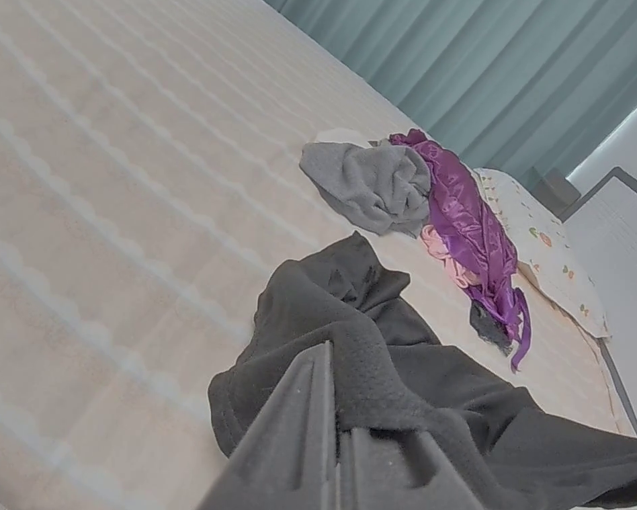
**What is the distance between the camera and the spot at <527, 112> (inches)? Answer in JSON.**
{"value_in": 55}

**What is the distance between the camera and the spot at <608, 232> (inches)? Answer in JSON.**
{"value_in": 40}

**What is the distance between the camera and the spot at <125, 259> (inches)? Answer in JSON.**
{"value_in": 10}

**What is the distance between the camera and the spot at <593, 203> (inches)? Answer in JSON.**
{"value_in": 46}

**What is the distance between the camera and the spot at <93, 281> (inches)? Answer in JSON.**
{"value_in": 9}

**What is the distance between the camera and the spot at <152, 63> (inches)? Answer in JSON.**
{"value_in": 17}

